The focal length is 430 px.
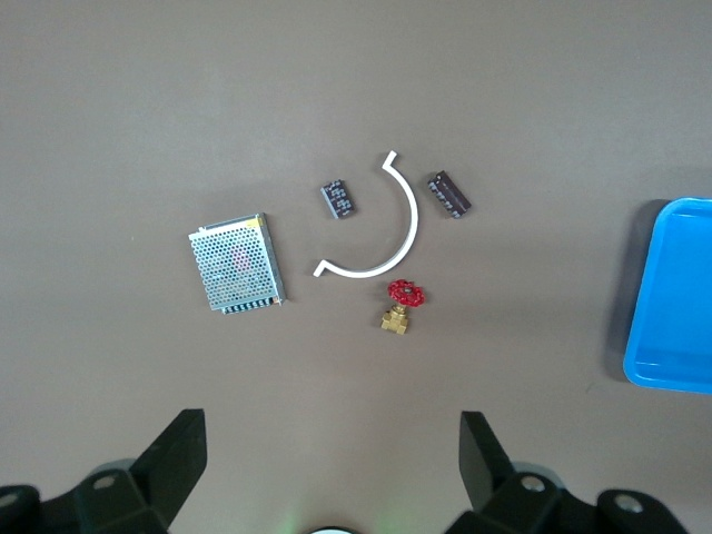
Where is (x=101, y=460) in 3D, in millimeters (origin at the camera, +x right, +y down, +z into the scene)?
(-421, 308, 698)

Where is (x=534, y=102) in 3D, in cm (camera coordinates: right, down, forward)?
(23.0, -22.2, 56.3)

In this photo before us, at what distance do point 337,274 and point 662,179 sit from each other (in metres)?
0.459

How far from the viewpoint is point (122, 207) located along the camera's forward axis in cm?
61.6

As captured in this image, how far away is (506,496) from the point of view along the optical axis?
0.331 feet

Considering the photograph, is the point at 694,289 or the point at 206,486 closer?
the point at 694,289

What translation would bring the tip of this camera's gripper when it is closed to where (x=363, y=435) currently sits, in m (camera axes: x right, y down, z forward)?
(0.016, 0.192, 0.504)

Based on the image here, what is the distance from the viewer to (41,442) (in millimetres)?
696

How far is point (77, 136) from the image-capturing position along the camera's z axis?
599mm

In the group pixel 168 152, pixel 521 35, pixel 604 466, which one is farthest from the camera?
pixel 604 466

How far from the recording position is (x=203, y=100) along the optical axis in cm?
58.2

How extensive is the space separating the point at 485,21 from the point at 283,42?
0.263 m

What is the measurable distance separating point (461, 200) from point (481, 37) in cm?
21.0

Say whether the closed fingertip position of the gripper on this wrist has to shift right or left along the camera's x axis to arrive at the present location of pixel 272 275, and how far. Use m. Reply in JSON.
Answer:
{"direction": "left", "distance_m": 0.109}

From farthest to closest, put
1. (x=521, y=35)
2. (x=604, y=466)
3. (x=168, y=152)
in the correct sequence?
(x=604, y=466), (x=168, y=152), (x=521, y=35)

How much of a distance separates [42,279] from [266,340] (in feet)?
1.145

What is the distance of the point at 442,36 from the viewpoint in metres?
0.553

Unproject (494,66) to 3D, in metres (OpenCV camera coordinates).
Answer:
(0.175, -0.267, 0.556)

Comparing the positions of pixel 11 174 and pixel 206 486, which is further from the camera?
pixel 206 486

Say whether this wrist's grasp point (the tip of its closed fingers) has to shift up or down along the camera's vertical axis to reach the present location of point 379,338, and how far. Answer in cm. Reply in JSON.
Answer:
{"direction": "down", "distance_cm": 3.6}

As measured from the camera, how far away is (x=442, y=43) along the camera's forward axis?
0.554 metres

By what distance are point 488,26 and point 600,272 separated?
0.363m

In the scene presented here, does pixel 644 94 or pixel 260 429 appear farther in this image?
pixel 260 429

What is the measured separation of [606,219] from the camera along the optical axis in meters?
0.588

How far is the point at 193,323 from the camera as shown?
645 millimetres

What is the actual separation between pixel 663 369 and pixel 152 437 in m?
0.783

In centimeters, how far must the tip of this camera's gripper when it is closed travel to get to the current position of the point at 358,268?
45.8
